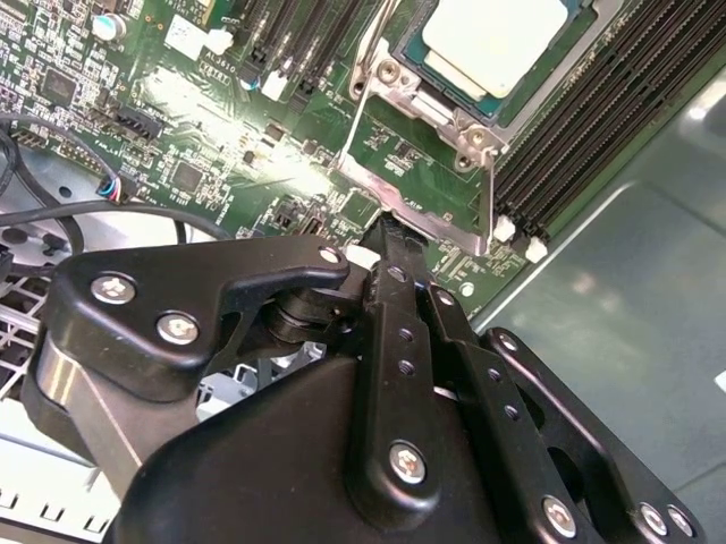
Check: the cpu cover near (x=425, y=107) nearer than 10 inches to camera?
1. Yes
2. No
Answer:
1
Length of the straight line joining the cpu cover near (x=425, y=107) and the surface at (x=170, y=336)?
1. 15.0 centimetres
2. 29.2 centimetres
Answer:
1
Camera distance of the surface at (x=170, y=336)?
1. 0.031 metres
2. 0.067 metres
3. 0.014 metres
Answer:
2
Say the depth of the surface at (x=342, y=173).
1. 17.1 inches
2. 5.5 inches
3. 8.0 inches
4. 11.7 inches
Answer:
3
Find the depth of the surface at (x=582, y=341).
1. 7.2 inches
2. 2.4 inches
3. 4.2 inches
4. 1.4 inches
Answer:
1
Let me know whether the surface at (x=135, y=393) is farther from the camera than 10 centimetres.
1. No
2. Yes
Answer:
1
